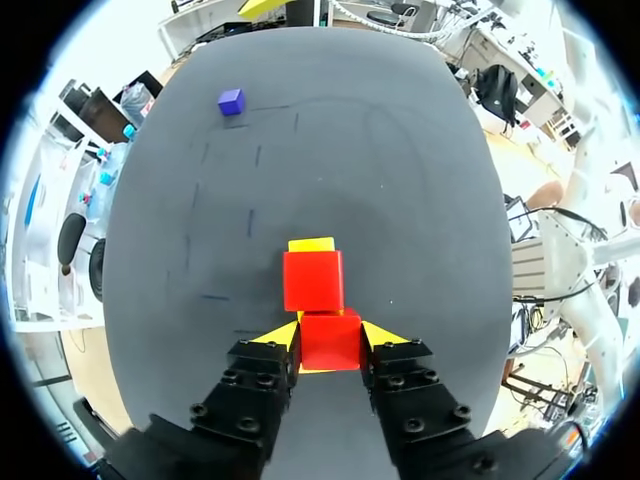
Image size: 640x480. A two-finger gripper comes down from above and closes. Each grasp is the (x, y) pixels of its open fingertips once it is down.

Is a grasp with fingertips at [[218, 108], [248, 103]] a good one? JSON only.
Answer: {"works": true}

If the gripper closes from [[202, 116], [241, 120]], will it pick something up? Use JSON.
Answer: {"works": false, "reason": "slips"}

